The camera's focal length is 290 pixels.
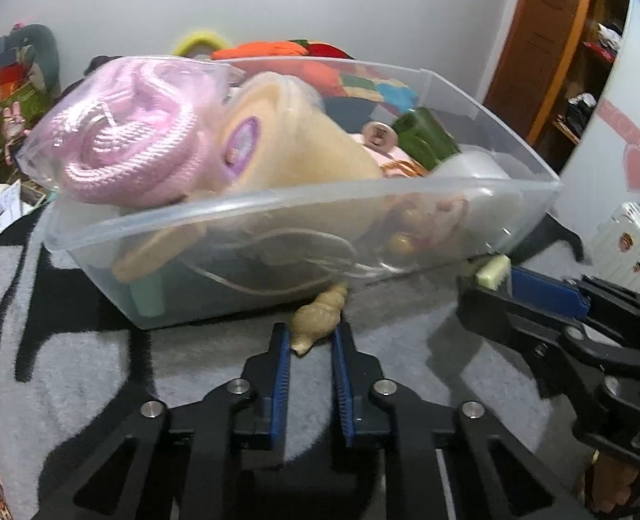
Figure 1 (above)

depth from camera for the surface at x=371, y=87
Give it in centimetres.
About 21 cm
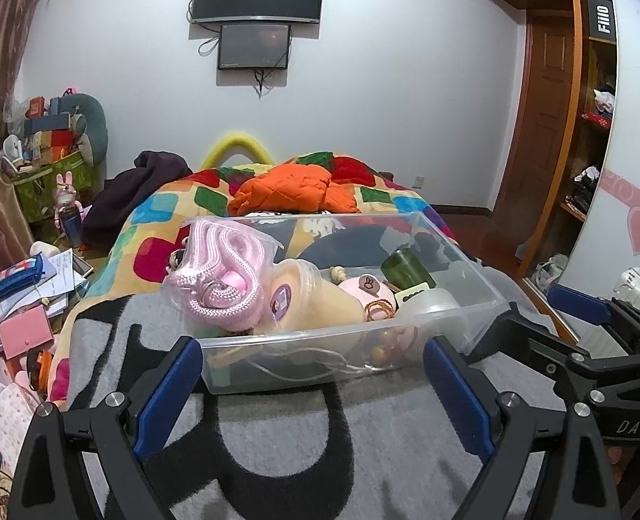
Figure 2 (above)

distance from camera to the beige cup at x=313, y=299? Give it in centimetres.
About 18 cm
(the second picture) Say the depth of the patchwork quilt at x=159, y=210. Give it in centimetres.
About 70 cm
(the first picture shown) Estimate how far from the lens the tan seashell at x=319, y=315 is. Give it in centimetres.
About 13 cm
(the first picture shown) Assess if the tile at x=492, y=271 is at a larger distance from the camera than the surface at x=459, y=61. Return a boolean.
False
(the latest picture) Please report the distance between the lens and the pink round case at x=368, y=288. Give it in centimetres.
About 25 cm
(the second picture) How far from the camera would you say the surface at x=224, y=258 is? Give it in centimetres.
About 21 cm
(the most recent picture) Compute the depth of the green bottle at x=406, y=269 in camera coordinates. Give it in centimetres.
About 29 cm
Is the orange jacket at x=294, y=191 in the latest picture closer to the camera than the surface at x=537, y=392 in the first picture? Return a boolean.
False
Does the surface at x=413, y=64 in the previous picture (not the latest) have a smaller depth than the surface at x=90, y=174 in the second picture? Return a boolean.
False
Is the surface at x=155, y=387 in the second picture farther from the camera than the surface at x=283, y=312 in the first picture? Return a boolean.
False
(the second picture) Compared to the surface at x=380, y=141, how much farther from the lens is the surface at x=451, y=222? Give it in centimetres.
About 36 cm
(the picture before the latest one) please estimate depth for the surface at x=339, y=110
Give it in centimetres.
About 22 cm
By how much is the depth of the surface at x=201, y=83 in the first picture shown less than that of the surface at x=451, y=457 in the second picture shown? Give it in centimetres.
4 cm
